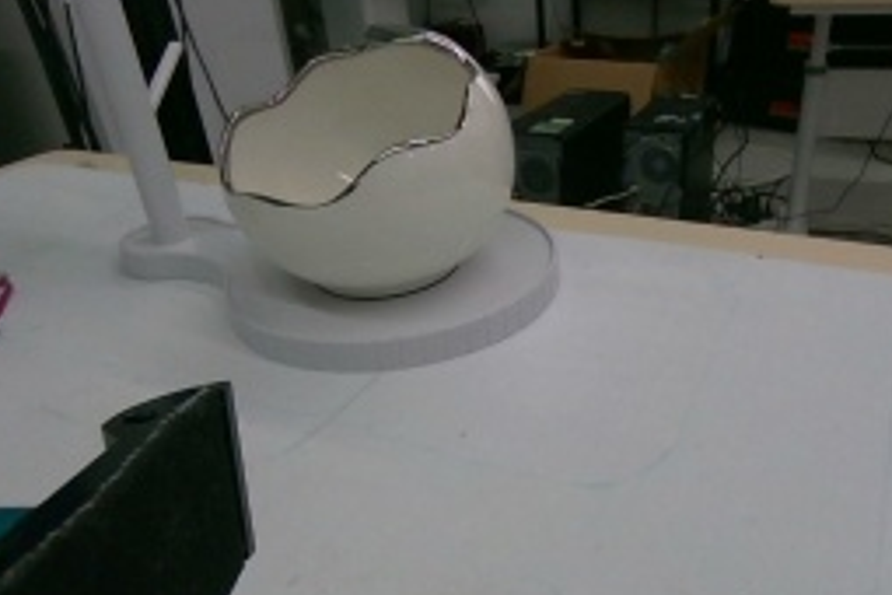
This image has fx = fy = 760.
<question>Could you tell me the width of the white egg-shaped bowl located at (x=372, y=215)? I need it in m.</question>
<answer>0.124 meters</answer>
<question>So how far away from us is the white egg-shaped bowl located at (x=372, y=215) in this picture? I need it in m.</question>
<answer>0.304 meters</answer>
